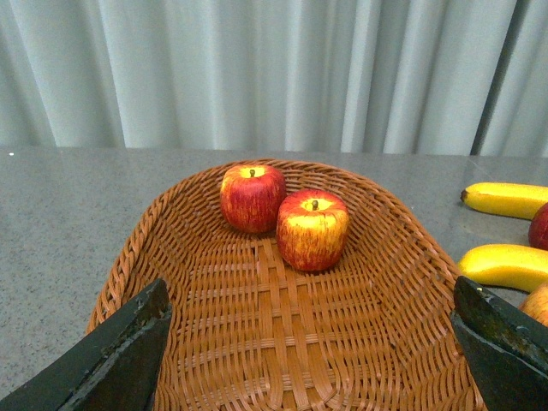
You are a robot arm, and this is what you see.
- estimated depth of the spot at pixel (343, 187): 37.9 cm
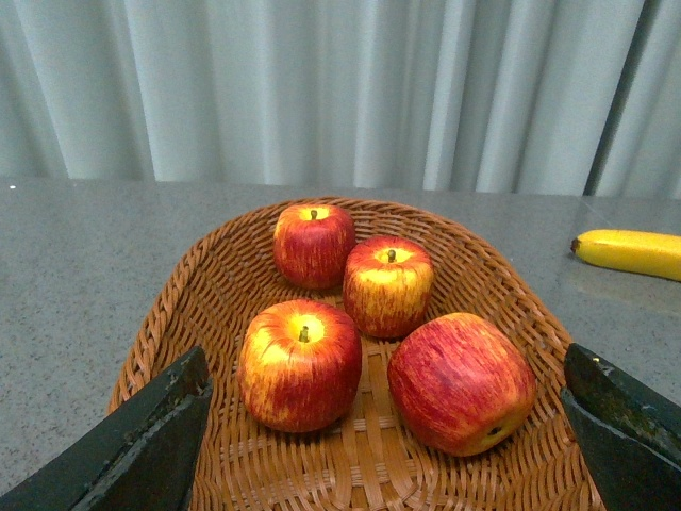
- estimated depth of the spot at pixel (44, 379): 29.0 cm
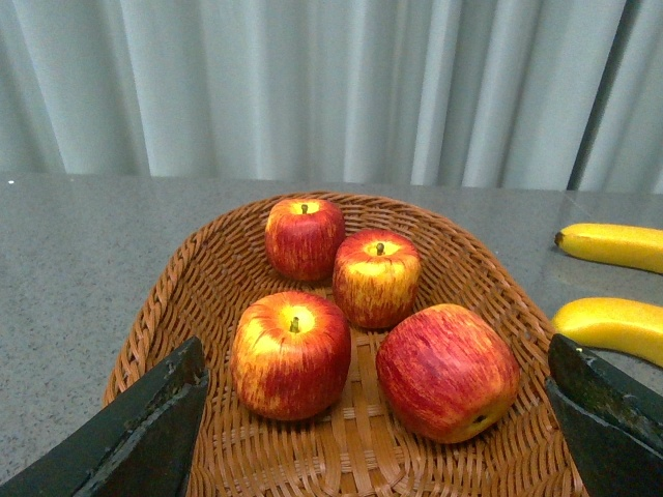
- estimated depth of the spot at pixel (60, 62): 56.1 cm
